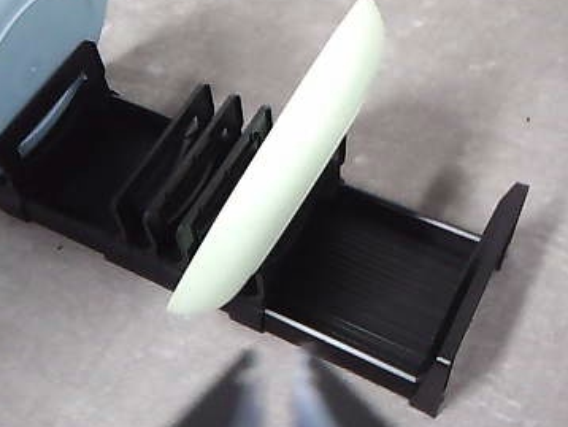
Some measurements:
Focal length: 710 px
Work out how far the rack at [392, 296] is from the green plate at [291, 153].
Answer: around 18.3 centimetres
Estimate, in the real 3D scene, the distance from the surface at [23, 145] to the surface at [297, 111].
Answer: around 25.9 centimetres
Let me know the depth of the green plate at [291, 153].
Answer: around 29.4 centimetres
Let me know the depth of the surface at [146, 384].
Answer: around 43.4 centimetres
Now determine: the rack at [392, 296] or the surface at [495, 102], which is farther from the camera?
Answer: the surface at [495, 102]
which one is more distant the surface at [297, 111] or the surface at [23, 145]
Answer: the surface at [23, 145]
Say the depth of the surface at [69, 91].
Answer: around 49.8 centimetres
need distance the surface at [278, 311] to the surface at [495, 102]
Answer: around 23.2 centimetres
